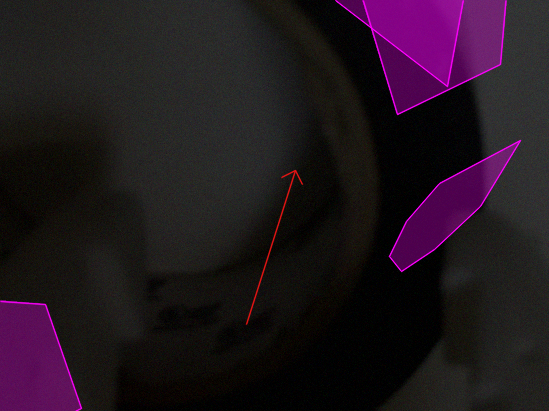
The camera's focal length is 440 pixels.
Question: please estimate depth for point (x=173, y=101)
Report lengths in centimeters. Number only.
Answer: 12.7

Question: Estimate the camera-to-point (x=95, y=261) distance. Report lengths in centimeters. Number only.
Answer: 9.5

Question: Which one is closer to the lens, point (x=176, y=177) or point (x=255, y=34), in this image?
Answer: point (x=255, y=34)

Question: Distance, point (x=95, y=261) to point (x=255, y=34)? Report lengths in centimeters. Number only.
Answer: 6.3

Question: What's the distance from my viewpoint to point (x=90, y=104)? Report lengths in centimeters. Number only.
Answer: 13.1

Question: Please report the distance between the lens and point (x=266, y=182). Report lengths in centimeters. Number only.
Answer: 13.1

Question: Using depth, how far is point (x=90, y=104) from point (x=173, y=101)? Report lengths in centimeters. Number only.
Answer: 2.3

